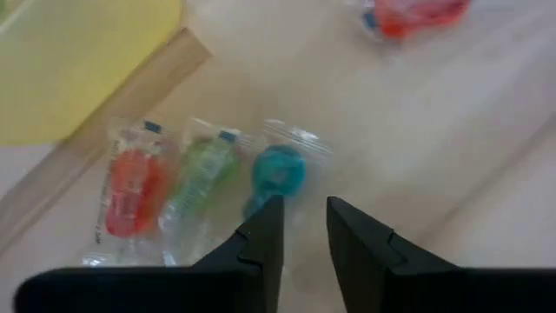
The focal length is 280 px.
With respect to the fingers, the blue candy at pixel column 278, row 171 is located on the left.
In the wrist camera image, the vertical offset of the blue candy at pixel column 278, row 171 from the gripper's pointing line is 0.2 centimeters up.
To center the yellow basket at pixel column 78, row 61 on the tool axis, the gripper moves 9.5 centimeters to the left and 5.4 centimeters up.
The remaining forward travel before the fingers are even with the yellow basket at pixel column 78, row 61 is 2.7 centimeters.
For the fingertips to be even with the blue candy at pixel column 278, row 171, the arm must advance 3.2 centimeters.
